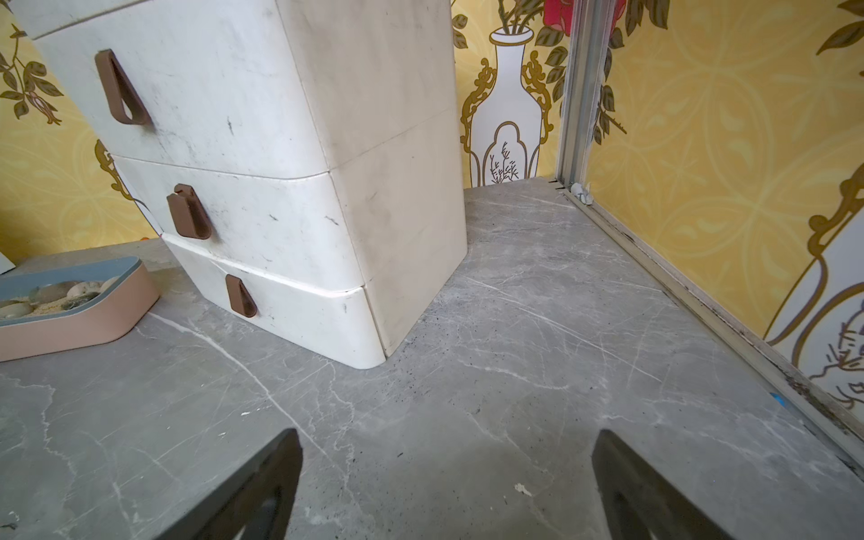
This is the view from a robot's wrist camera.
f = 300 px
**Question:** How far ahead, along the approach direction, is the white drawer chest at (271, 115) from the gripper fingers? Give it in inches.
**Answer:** 3.9

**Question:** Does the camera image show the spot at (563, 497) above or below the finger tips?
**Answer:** below

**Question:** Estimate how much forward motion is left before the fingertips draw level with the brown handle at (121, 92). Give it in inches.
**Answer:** 5.7

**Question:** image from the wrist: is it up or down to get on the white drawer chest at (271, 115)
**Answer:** up

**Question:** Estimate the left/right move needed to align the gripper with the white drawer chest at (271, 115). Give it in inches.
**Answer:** 3.3 to the left

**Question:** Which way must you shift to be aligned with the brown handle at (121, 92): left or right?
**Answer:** left

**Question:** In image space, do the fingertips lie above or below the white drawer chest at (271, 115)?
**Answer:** below

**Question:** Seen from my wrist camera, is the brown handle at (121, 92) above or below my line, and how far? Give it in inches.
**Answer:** 3.8 up

